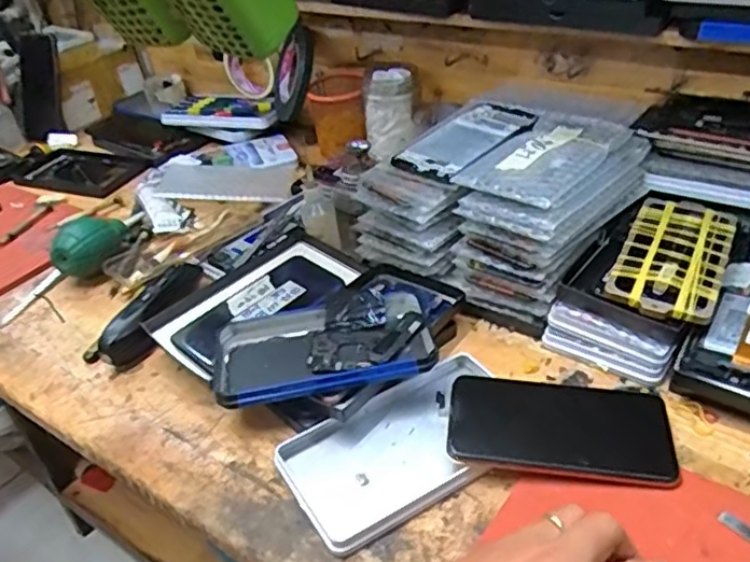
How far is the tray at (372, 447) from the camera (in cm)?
49.6
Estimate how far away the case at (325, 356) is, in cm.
54.8
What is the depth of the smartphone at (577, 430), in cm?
48.1
